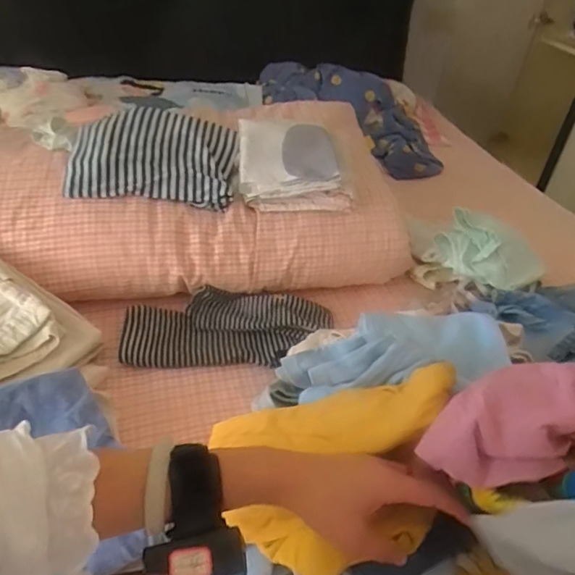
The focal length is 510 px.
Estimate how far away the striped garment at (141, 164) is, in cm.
87.3
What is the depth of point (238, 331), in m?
0.773
